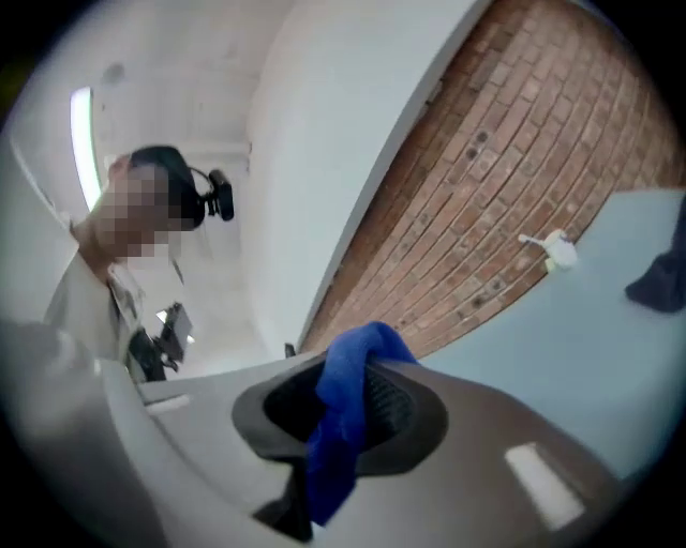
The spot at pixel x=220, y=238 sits 1891 mm from the camera.
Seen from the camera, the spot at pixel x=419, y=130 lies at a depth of 460 mm.
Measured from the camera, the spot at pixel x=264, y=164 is 1052 mm away.
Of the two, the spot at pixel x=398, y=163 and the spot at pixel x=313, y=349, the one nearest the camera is the spot at pixel x=398, y=163.
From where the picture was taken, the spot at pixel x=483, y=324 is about 489 mm away.
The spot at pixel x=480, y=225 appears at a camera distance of 436 mm.
